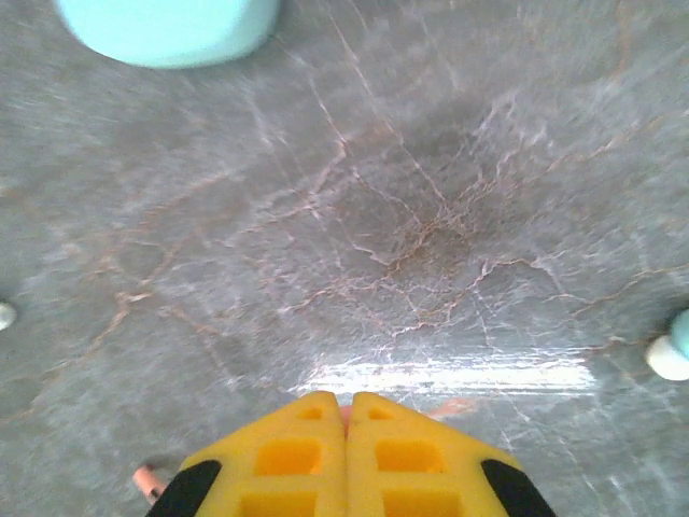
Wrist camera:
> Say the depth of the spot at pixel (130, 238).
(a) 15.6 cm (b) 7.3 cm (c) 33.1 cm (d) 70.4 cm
a
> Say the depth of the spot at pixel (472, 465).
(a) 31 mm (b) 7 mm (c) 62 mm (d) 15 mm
c
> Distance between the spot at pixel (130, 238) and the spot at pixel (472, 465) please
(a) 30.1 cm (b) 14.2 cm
b
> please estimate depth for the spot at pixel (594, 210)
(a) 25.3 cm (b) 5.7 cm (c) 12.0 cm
c
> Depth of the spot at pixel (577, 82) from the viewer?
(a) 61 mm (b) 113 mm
b
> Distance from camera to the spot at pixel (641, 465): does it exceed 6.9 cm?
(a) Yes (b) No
a
